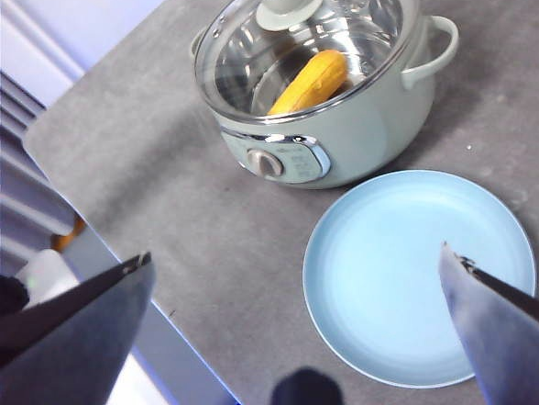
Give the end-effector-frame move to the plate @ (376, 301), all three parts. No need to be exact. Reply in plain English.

0.07 m right, 0.17 m down and 0.20 m forward.

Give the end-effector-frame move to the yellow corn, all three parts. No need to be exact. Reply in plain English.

0.03 m right, 0.02 m up and 0.35 m forward.

